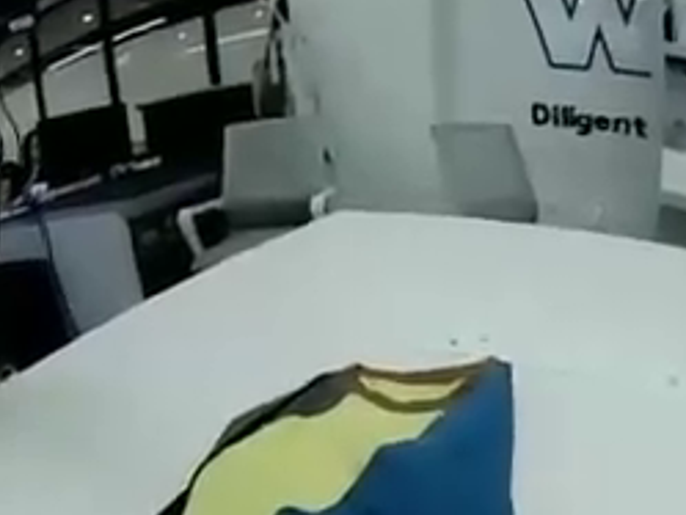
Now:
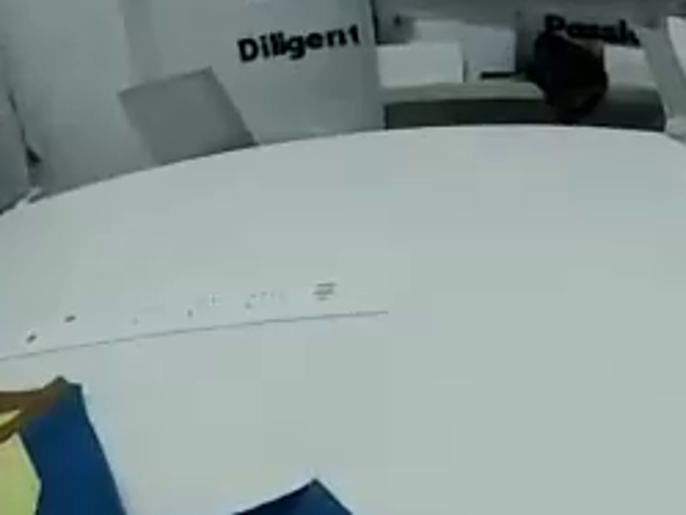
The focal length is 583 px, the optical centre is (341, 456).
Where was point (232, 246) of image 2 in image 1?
[595, 322]
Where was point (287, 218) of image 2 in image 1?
[630, 312]
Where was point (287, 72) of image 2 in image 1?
[575, 147]
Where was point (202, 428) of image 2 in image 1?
[615, 444]
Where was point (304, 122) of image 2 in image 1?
[579, 197]
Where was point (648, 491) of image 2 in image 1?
out of view
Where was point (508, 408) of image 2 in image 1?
out of view
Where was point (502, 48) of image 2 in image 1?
out of view
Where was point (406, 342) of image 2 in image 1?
out of view
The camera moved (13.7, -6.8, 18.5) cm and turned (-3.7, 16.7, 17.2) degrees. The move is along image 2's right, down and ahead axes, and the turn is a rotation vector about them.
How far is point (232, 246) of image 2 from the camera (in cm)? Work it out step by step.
In image 1: (595, 322)
Lens distortion: too large to triangulate
Depth: about 47.0 cm
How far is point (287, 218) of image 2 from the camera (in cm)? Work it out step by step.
In image 1: (630, 312)
Lens distortion: too large to triangulate
Depth: about 50.5 cm
